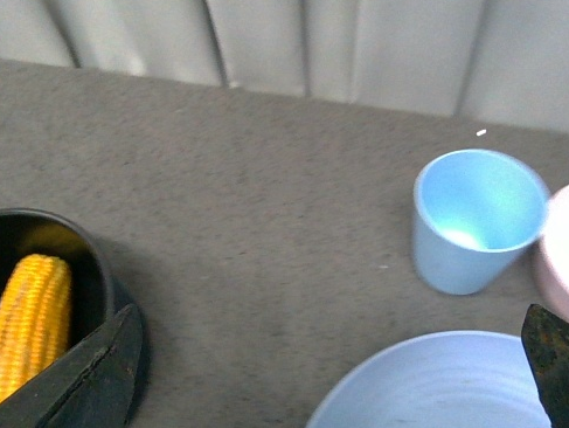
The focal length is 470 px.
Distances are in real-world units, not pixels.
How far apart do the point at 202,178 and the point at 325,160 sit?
0.110m

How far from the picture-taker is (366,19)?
36.8 cm

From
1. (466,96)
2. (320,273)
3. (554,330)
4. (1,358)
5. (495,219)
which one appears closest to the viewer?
(554,330)

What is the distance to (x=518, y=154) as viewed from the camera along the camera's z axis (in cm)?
40.3

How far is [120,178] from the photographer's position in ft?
1.391

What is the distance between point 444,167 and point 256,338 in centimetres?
17.2

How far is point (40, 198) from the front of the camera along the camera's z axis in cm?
41.8

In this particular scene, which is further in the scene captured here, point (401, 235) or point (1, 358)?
point (401, 235)

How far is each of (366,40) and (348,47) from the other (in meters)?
0.031

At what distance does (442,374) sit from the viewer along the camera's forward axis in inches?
11.26

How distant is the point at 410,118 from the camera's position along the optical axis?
434 millimetres

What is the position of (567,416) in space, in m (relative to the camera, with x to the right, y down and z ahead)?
(0.052, 0.038, 0.086)

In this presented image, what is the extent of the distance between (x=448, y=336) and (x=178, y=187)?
0.828 ft

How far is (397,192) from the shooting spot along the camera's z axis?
38.7cm

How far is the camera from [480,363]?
28.4 centimetres

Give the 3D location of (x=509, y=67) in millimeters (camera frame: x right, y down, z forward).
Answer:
(188, -122, 385)

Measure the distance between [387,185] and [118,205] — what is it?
23.2 cm

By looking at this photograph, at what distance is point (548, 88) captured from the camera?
1.261 feet

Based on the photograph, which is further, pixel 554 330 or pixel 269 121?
pixel 269 121

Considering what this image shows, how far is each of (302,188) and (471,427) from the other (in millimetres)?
216

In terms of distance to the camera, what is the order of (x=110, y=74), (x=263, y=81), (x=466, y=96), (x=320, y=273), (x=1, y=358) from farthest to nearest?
(x=110, y=74) > (x=263, y=81) > (x=466, y=96) > (x=320, y=273) > (x=1, y=358)

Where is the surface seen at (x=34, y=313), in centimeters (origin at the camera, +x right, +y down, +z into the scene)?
(-15.7, 6.3, 29.0)
